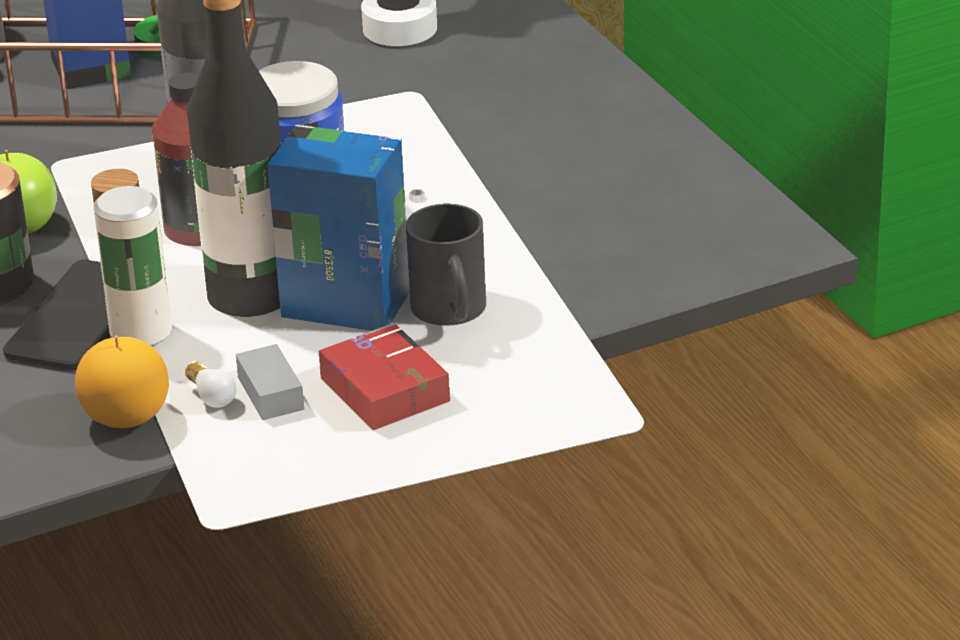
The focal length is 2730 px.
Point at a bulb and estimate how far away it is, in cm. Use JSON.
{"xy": [212, 384], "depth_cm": 222.4}
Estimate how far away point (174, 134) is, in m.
2.40
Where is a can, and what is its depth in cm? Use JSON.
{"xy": [133, 264], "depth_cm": 226.8}
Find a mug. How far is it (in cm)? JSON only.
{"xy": [446, 264], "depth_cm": 229.7}
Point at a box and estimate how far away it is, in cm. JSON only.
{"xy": [384, 376], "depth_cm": 222.1}
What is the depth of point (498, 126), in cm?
261.5
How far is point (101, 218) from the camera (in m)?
2.25
